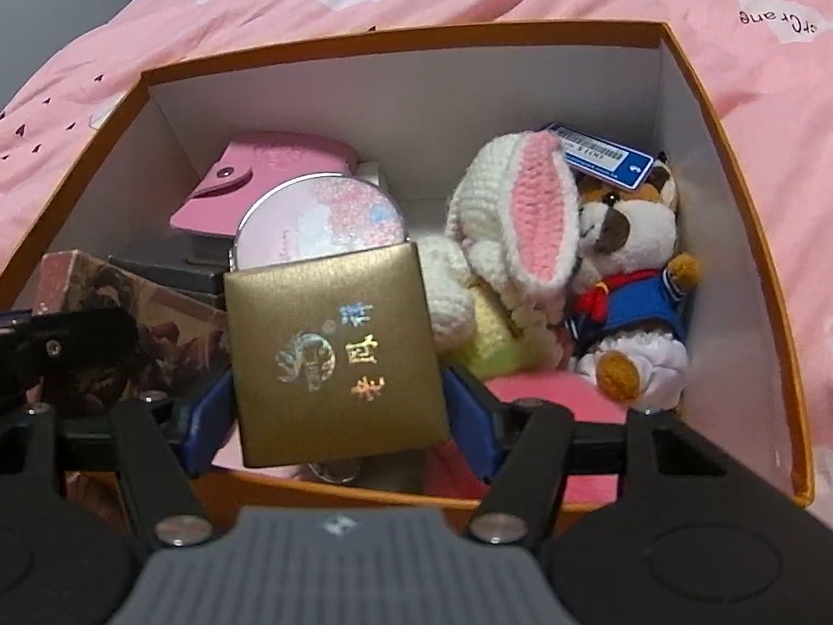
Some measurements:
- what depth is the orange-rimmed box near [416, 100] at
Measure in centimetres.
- Approximately 27.8 cm
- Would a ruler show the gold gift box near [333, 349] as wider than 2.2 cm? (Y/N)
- Y
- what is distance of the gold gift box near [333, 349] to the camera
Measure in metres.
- Approximately 0.135 m
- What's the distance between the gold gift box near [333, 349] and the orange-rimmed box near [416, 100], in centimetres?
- Approximately 18.1 cm
